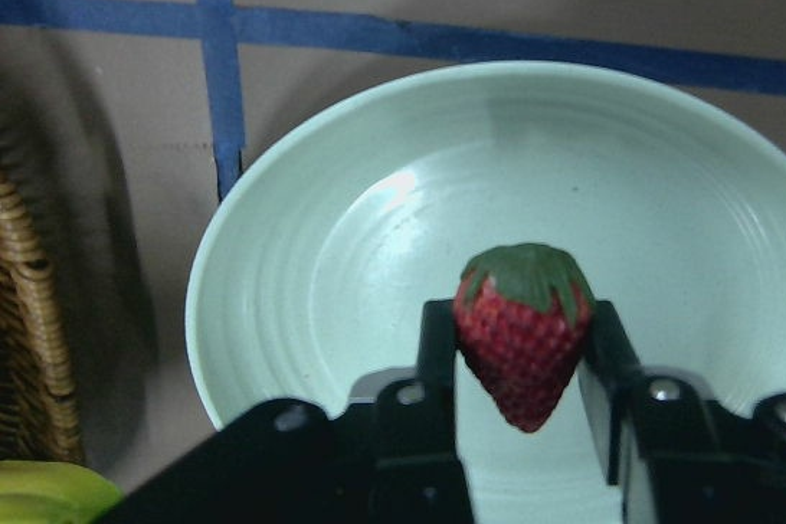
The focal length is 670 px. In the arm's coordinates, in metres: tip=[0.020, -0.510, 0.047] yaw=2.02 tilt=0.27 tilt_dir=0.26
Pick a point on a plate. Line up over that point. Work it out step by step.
Plate: pixel (721, 256)
Spot straight below the gripper: (521, 339)
Error right in the picture ≈ 0.058 m
Error up in the picture ≈ -0.004 m
Picture right, in the arm's axes = (cos(yaw), sin(yaw)) = (cos(2.02), sin(2.02)) = (-0.434, 0.901)
Picture up, in the arm's axes = (-sin(yaw), cos(yaw)) = (-0.901, -0.434)
Move = error right × picture right + error up × picture up = 0.058 × (-0.434, 0.901) + (-0.004) × (-0.901, -0.434) = (-0.022, 0.054) m
Goal = tip + move = (0.020, -0.510) + (-0.022, 0.054) = (-0.002, -0.456) m
Distance to move = √((-0.022)² + 0.054²) = 0.058 m
Lined up before the move (within 0.02 m)? 0.058 ≥ 0.02, so no
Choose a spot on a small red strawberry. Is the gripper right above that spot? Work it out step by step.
Small red strawberry: pixel (523, 307)
Spot straight below the gripper: (521, 339)
Error right in the picture ≈ 0.001 m
Error up in the picture ≈ 0.021 m
Picture right, in the arm's axes = (cos(yaw), sin(yaw)) = (cos(2.02), sin(2.02)) = (-0.434, 0.901)
Picture up, in the arm's axes = (-sin(yaw), cos(yaw)) = (-0.901, -0.434)
Move = error right × picture right + error up × picture up = 0.001 × (-0.434, 0.901) + 0.021 × (-0.901, -0.434) = (-0.019, -0.008) m
Goal = tip + move = (0.020, -0.510) + (-0.019, -0.008) = (0.001, -0.518) m
Distance to move = √((-0.019)² + (-0.008)²) = 0.021 m
Lined up (within 0.02 m)? 0.021 ≥ 0.02, so no
